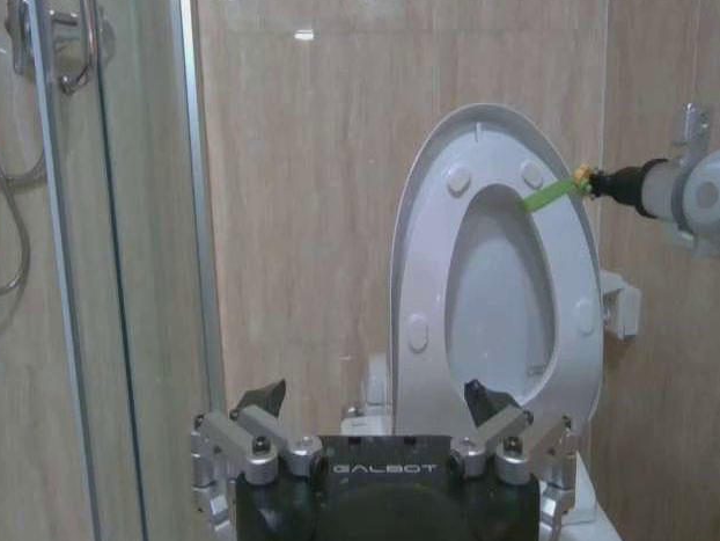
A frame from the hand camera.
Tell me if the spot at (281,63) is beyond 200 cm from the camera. No.
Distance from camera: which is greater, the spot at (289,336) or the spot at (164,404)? spot at (289,336)
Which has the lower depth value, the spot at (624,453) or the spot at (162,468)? spot at (162,468)
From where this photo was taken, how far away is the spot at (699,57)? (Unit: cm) 77.4
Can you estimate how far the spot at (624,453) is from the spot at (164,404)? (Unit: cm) 116.2
